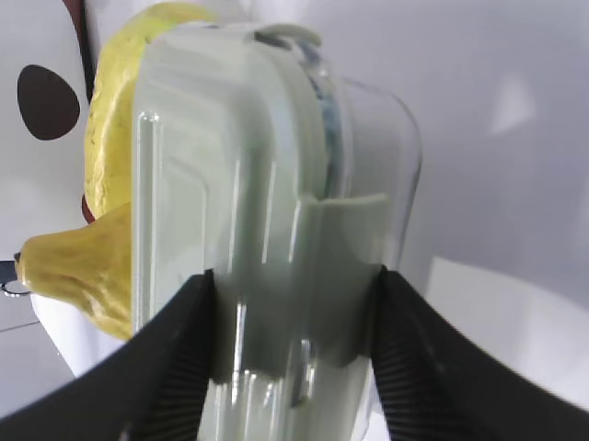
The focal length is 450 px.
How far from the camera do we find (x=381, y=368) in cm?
10.4

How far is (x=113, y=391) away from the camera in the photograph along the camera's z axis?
0.067m

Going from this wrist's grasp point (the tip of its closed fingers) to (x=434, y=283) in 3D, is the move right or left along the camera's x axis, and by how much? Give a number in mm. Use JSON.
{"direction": "right", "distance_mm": 44}

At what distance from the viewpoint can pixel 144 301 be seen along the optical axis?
16.1cm

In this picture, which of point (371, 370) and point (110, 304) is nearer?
point (371, 370)

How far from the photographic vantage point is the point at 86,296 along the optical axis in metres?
0.216

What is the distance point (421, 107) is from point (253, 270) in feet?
0.238

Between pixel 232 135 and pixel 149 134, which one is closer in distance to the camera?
pixel 232 135

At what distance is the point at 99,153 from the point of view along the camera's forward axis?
0.881 feet

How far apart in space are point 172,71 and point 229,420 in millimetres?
93

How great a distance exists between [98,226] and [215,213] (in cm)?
13.8

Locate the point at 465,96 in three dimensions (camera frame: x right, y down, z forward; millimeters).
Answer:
(46, -29, 124)

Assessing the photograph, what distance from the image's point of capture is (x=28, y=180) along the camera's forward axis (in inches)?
12.25

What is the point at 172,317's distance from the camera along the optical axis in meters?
0.091

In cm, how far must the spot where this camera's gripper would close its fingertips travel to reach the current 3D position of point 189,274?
3.3

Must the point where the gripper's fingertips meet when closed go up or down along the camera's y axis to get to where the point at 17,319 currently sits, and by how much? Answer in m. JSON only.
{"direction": "down", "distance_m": 0.255}

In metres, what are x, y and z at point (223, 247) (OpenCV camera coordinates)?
(-0.018, 0.010, 0.108)

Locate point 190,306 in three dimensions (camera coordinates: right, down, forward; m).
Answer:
(-0.022, 0.022, 0.095)

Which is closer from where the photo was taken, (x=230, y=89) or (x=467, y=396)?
(x=467, y=396)

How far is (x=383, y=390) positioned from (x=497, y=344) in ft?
0.141

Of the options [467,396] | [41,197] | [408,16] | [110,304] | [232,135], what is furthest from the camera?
[41,197]

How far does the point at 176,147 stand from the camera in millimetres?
126

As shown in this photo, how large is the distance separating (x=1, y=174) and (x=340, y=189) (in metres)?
0.289

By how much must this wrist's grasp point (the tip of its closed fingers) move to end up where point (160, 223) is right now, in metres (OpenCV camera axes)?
(-0.042, -0.019, 0.022)

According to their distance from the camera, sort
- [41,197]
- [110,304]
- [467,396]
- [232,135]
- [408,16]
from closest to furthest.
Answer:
[467,396] → [232,135] → [408,16] → [110,304] → [41,197]

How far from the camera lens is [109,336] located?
41.2cm
